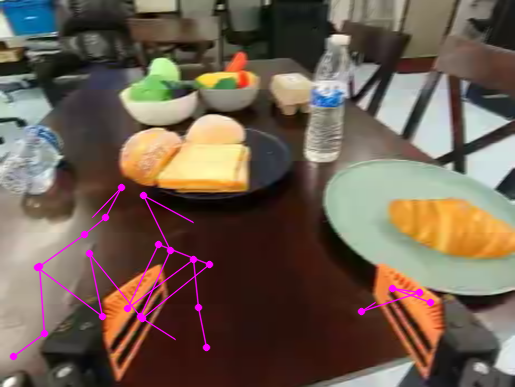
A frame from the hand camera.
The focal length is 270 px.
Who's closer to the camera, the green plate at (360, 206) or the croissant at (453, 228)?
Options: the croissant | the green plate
the croissant
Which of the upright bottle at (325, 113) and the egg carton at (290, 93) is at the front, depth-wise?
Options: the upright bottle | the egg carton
the upright bottle
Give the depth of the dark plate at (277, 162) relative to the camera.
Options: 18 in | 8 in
18 in
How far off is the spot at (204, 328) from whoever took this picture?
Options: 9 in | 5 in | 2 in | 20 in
9 in
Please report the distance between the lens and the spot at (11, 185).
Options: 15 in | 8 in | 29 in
15 in
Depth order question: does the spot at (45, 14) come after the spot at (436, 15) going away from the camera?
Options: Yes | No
No
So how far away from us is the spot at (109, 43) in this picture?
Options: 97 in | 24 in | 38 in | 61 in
97 in
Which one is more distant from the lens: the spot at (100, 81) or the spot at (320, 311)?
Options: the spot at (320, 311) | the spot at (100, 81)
the spot at (100, 81)
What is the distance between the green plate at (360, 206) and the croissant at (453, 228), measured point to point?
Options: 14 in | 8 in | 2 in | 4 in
4 in
